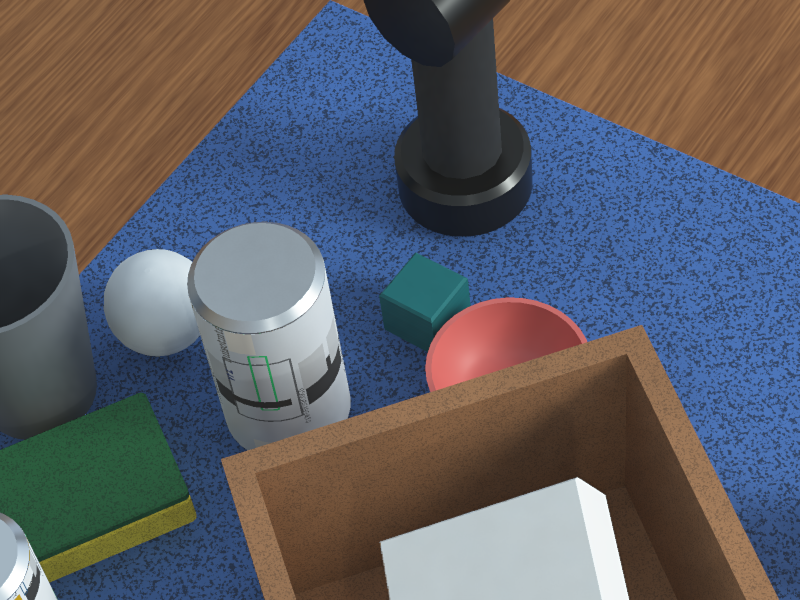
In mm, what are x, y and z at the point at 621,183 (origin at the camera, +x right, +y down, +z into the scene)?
(124, -65, 1082)

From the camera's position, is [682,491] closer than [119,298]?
Yes

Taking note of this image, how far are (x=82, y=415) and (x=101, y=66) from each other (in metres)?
1.124

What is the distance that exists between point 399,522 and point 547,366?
11.4 cm

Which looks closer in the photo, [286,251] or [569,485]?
[569,485]

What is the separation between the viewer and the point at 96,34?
211.6 cm

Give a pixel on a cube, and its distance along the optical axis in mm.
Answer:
(422, 300), 1005 mm

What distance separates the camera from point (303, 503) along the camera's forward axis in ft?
2.896

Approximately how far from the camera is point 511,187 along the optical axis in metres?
1.047

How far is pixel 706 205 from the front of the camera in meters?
1.068

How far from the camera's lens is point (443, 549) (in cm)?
80.2

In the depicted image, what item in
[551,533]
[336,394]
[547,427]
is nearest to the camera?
[551,533]

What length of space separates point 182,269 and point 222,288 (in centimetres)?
10.5

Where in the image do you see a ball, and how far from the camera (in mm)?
(151, 303), 997 mm

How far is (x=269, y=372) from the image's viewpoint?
3.032ft

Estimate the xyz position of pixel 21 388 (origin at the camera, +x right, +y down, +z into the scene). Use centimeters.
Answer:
(-18.9, 4.4, 96.5)

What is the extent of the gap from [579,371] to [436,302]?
0.494 feet

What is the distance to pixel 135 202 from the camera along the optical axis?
197.0 cm

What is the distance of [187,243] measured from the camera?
1084mm
